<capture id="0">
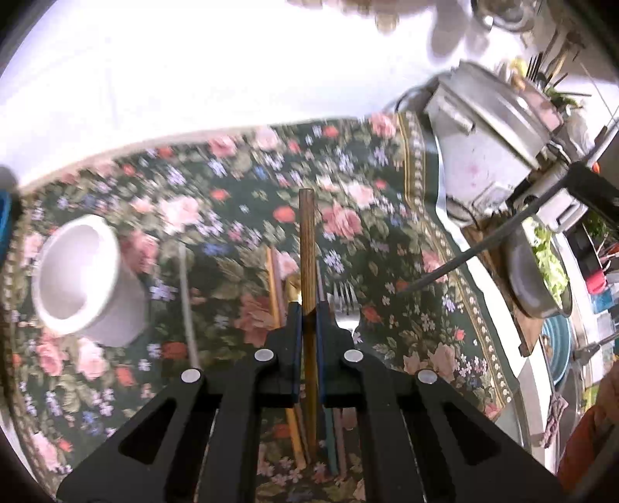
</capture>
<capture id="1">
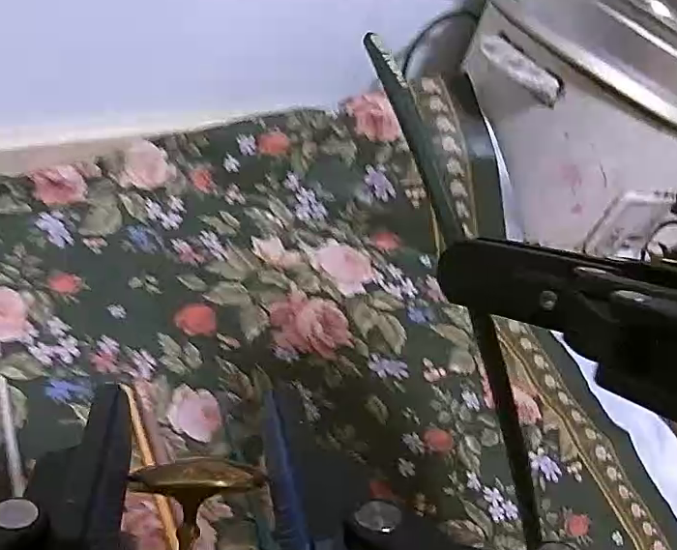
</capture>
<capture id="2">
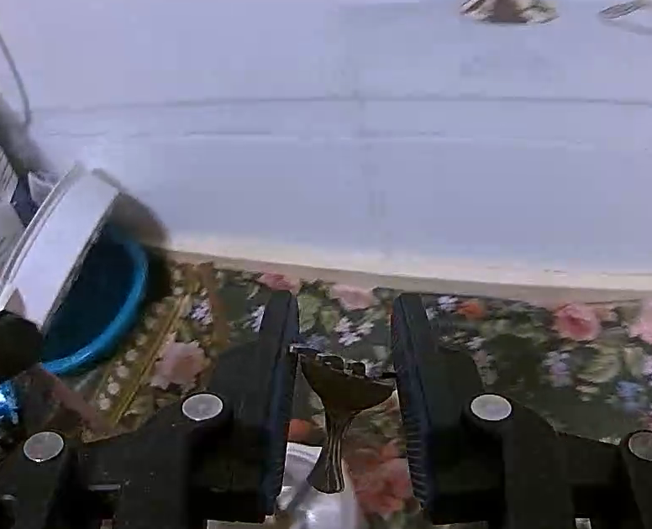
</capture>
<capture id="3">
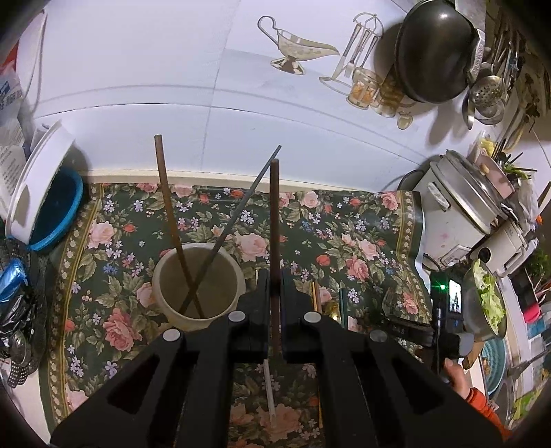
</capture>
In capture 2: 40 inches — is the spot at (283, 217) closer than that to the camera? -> Yep.
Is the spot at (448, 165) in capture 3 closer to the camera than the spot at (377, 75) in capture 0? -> Nope.
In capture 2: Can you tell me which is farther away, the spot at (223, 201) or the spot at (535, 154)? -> spot at (223, 201)
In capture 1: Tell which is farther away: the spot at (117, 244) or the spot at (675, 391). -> spot at (117, 244)
